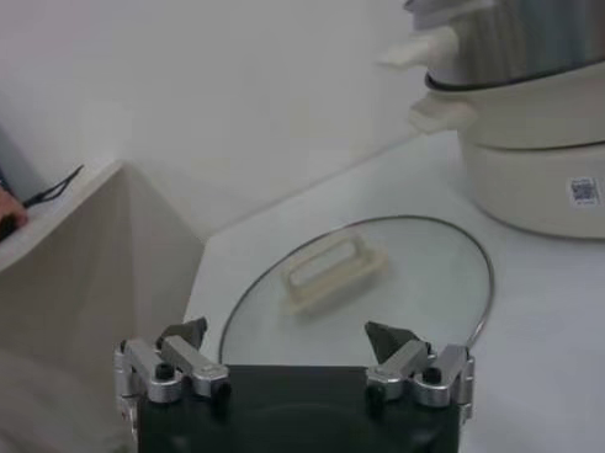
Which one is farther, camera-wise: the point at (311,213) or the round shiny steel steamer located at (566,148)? point at (311,213)
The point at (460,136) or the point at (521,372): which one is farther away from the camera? point at (460,136)
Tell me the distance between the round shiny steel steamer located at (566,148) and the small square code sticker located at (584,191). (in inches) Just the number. 1.4
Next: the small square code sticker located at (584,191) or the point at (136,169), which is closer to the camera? small square code sticker located at (584,191)
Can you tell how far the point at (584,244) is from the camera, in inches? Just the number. 13.7
